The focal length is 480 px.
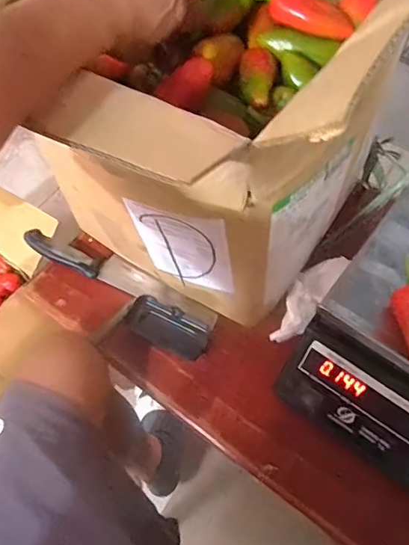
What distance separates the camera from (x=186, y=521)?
903mm

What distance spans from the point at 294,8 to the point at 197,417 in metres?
0.476

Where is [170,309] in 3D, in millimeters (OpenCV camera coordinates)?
(-43, 48, 628)

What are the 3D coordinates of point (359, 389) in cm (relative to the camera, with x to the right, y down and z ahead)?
(17.1, 12.9, 51.6)

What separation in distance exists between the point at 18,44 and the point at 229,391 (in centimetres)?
42.6

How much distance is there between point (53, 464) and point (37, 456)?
1.8cm

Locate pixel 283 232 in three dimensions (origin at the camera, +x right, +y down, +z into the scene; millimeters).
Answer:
(80, -41, 477)

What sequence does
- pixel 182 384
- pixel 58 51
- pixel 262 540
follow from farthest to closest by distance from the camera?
pixel 262 540 → pixel 182 384 → pixel 58 51

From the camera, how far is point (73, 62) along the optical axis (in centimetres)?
35.1

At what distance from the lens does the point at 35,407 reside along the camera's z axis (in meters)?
0.496

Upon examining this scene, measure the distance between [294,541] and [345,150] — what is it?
2.119 feet

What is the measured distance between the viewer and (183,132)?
34.0 centimetres

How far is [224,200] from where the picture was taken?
0.388 m

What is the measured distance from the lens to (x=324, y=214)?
55.0 centimetres

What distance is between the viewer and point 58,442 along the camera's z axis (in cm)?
47.6

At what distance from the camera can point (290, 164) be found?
1.260 feet

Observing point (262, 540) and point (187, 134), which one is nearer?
point (187, 134)

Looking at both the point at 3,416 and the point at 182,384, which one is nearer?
the point at 3,416

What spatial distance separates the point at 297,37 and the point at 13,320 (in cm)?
59.7

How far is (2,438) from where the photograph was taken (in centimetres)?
49.0

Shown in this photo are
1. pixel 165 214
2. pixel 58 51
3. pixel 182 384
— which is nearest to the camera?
pixel 58 51

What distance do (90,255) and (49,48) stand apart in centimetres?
38.2

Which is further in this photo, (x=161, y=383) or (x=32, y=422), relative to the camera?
(x=161, y=383)
